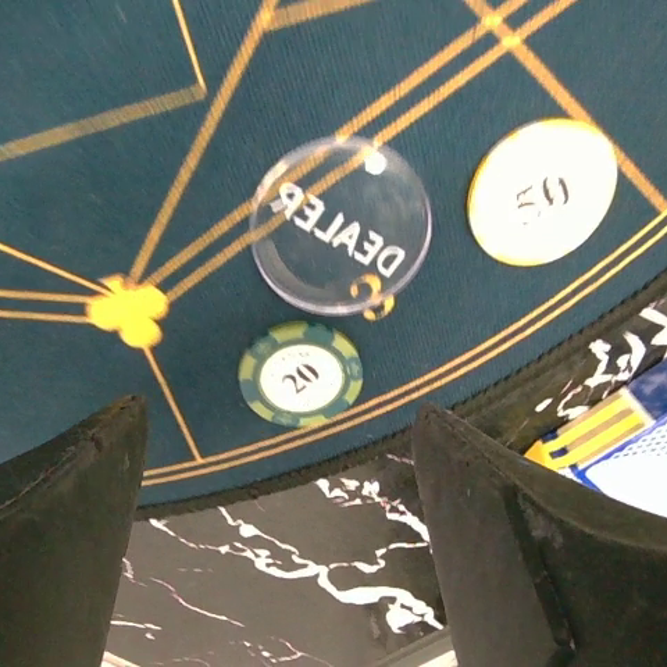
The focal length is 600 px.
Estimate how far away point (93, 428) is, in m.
0.119
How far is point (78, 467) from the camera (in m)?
0.102
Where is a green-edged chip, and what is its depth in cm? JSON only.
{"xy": [299, 364], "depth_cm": 19.2}
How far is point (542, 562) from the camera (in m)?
0.075
